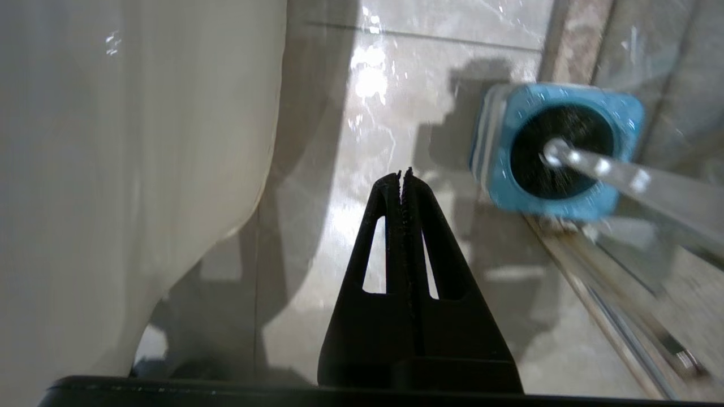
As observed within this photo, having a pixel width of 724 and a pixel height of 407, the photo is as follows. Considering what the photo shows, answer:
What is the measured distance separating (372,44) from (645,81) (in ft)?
1.001

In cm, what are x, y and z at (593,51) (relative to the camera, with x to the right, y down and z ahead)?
(23.7, -15.4, 36.3)

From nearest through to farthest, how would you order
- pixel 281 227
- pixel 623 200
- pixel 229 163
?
pixel 623 200, pixel 229 163, pixel 281 227

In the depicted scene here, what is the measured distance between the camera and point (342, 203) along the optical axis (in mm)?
503

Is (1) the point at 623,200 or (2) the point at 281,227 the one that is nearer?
(1) the point at 623,200

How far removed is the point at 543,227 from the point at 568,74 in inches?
6.79

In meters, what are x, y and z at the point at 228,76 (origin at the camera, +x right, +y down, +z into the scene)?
(-0.118, -0.115, 0.325)

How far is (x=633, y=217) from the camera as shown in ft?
0.922

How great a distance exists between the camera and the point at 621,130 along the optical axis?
269 millimetres

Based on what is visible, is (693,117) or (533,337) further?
(533,337)

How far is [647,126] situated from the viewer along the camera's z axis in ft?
1.319

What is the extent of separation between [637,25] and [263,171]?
1.441 ft

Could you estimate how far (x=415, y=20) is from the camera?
1.411 ft

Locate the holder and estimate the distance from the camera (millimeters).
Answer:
(501, 185), 295 millimeters

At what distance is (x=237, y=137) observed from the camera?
372 mm

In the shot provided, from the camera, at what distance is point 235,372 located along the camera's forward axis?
25.00 inches

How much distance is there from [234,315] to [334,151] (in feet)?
1.103

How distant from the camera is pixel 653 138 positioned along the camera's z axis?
1.327ft
